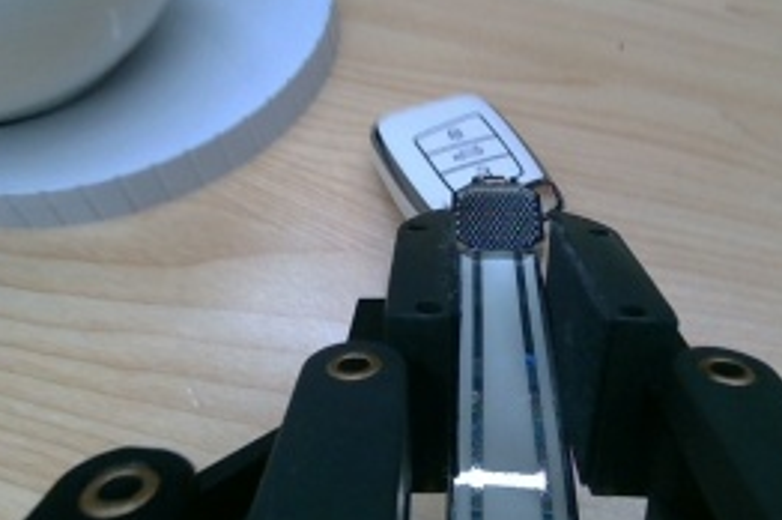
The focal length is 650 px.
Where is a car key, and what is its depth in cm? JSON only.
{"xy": [461, 156], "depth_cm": 18.5}
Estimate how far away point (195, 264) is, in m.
0.183
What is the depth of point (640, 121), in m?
0.219
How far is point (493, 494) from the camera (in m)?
0.072
